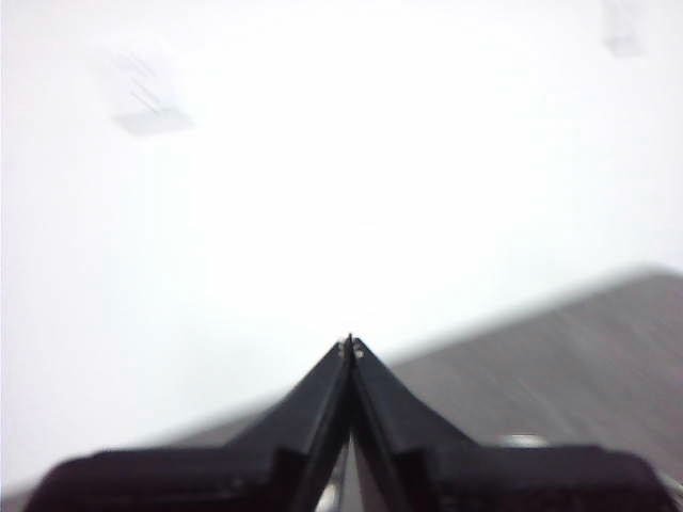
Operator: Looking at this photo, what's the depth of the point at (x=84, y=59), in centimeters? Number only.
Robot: 60.0
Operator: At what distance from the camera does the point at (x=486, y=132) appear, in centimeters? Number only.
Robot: 83.2
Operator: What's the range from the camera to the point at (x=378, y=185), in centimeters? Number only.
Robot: 79.4
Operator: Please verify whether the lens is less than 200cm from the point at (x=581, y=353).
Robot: yep
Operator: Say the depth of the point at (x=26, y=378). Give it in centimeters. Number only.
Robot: 69.1
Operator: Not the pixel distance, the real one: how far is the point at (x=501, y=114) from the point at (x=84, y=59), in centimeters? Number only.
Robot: 62.9
